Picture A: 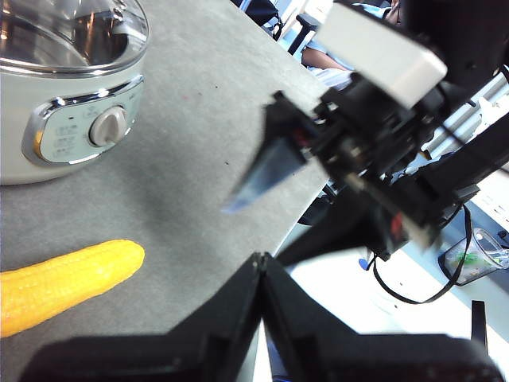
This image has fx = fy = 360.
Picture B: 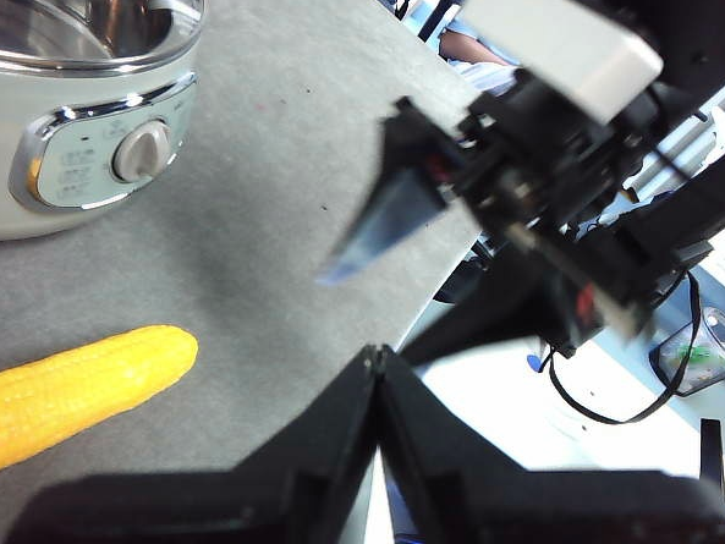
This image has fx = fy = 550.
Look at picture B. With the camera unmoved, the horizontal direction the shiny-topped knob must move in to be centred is right.
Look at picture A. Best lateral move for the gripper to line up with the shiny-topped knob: left.
